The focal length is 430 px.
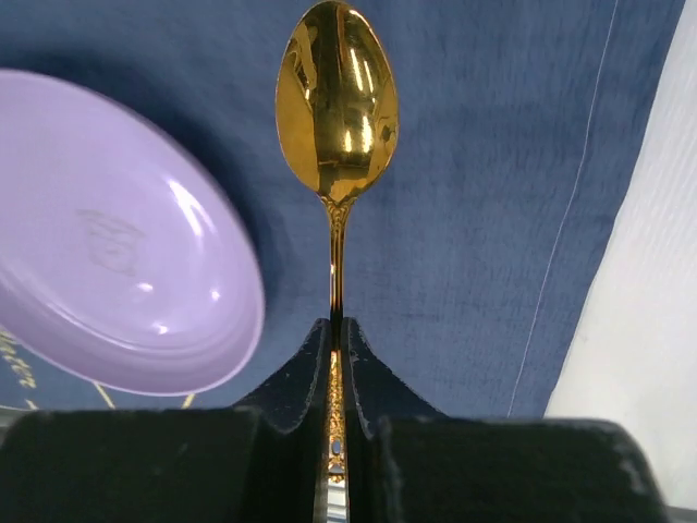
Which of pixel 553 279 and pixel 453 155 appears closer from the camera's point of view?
pixel 453 155

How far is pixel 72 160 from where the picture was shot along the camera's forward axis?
0.22 meters

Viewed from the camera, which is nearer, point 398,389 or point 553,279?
point 398,389

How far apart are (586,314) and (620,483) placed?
0.705 feet

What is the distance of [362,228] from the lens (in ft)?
0.69

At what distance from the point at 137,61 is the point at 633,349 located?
0.925ft

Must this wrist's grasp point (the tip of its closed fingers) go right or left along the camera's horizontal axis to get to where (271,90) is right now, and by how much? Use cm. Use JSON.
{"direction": "left", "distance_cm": 2.9}

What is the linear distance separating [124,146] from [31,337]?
0.17 m

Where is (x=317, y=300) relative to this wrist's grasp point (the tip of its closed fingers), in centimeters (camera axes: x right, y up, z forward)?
(-1.4, 0.0, 9.3)

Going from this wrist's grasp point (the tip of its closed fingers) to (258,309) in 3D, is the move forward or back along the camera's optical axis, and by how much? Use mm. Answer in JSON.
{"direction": "forward", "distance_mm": 74}

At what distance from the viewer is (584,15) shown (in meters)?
0.15

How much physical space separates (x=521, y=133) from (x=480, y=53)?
1.39 inches

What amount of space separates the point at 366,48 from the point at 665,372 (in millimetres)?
237

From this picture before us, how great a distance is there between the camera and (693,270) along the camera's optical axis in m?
0.20

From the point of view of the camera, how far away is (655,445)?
264mm

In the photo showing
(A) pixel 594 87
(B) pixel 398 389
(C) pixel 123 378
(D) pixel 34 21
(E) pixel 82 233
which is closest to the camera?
(B) pixel 398 389

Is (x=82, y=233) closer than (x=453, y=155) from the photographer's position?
No

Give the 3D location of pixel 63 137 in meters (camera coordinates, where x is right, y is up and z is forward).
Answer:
(-0.139, 0.062, 0.206)

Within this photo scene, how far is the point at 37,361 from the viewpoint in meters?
0.33

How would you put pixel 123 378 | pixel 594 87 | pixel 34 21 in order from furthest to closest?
pixel 123 378 → pixel 34 21 → pixel 594 87

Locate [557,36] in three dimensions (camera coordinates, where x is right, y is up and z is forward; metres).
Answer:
(0.075, 0.082, 0.152)

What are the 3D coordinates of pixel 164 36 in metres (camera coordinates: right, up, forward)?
(-0.076, 0.095, 0.176)

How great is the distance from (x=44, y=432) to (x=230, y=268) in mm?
198

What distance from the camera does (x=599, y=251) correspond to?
194 mm

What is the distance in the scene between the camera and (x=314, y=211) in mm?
209

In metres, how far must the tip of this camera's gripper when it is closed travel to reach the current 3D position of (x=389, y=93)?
0.08

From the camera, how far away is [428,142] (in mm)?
181
